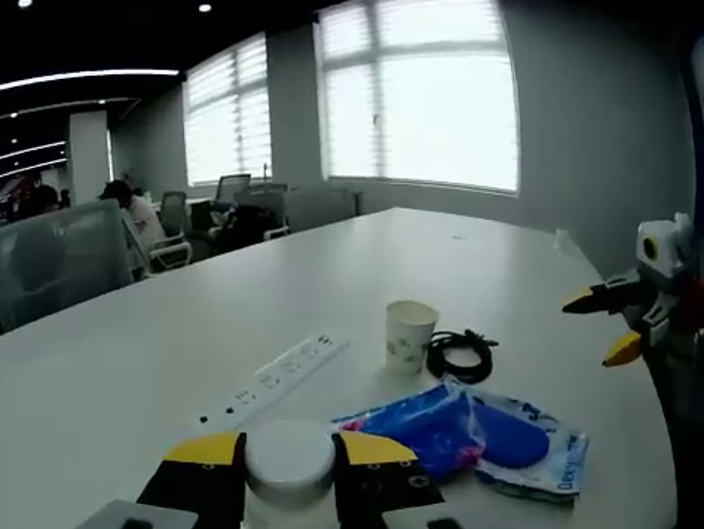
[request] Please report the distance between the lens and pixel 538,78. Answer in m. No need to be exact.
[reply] ~1.55 m
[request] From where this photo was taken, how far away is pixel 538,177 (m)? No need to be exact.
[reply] ~1.76 m
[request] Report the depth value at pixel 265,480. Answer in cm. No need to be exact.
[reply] ~7 cm
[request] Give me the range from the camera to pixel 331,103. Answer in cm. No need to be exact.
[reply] ~253 cm
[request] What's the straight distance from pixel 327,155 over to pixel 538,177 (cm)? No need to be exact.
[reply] ~178 cm
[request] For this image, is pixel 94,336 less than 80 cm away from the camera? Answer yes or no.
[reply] yes
